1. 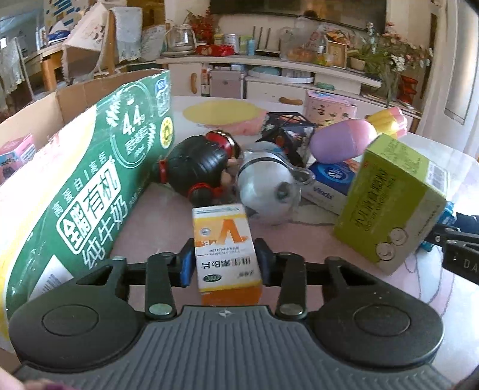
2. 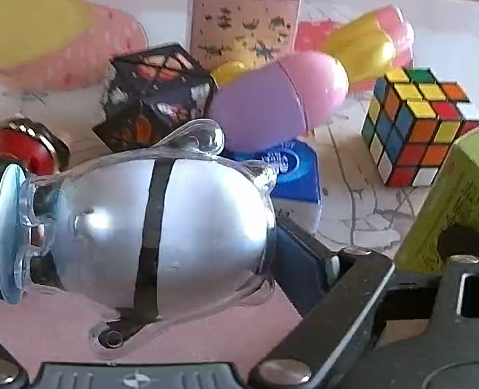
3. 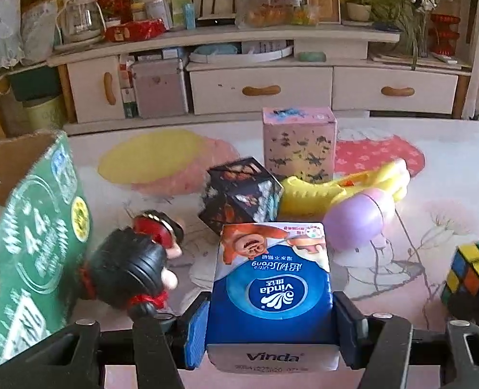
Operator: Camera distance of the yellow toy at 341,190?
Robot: 28.6cm
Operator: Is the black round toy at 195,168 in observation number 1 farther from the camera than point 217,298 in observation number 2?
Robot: yep
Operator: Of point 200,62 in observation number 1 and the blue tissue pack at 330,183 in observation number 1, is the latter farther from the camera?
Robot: nope
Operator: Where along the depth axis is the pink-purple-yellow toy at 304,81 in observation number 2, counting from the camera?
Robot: 22.4cm
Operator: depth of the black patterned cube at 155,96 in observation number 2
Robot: 22.5cm
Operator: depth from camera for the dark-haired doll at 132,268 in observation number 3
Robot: 22.2cm
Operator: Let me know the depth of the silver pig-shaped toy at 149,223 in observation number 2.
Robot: 11.6cm
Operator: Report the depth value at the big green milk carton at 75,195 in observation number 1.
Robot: 10.9cm
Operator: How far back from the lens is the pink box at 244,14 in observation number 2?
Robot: 29.5cm
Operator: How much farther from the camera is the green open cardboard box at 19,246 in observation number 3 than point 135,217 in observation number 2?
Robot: 6.0cm
